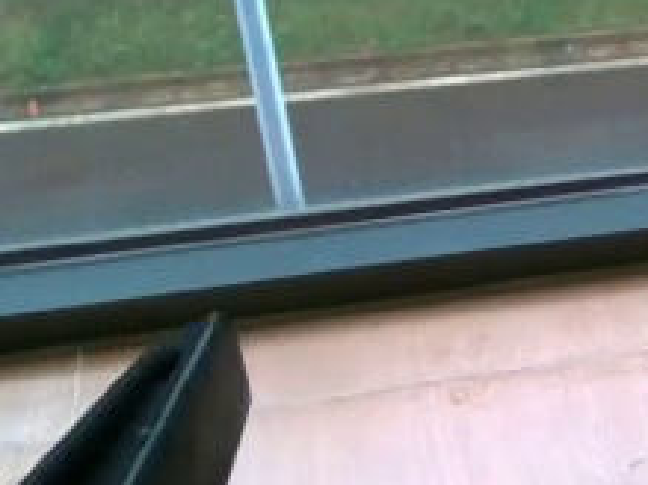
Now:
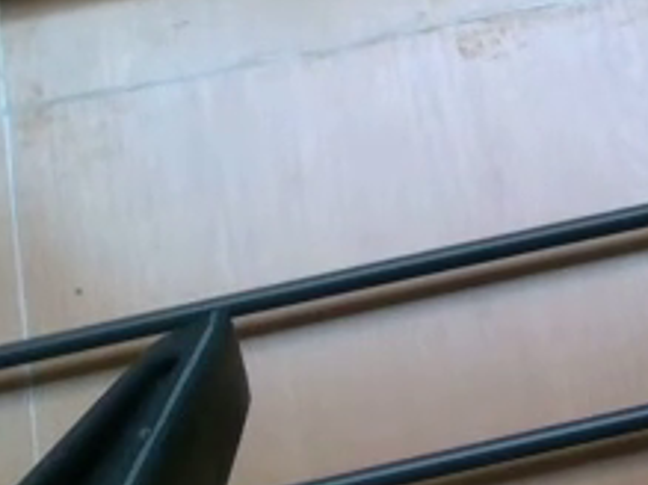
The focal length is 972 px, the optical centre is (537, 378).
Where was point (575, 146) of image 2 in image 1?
[544, 471]
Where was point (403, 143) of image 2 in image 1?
[402, 467]
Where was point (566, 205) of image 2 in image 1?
out of view
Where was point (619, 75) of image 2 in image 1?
[579, 419]
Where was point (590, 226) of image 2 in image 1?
out of view
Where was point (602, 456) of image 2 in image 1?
out of view
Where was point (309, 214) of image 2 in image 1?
out of view
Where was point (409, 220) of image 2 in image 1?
out of view
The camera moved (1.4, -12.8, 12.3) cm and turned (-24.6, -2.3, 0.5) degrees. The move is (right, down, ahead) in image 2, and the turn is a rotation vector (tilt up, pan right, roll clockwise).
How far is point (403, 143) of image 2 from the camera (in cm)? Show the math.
Match in image 1: (402, 467)
Lens distortion: small
Corrected for the turn = (402, 467) rotated by (24.6, 2.3, -0.5) degrees = (435, 38)
Disparity in y = 38 - 143 = -105 px
Pixels from centre = 38 - 378 = -340 px
Depth = (focal length × move down - pixels from centre × move ahead) / disparity = (972 × (-12.8) - (-340) × 12.3) / (-105) = (-12441.6 - (-4182)) / (-105) = -8259.6 / (-105) = 78.7 cm
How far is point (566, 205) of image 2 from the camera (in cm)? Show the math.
Match in image 1: out of view, so can't triangulate
Depth by eye ≈ 78.2 cm
